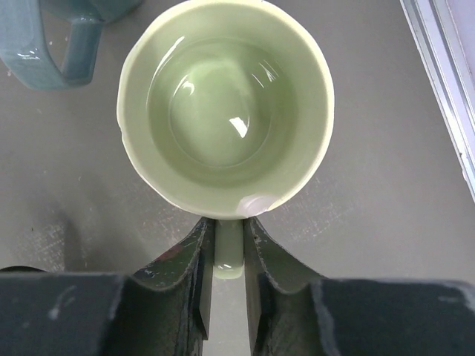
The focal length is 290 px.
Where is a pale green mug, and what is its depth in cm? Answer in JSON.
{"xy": [226, 99], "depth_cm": 18.3}
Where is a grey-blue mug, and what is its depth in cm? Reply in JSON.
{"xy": [24, 48], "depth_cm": 9.4}
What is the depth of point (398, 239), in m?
0.234
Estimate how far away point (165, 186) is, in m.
0.120
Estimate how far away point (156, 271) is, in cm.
7.7
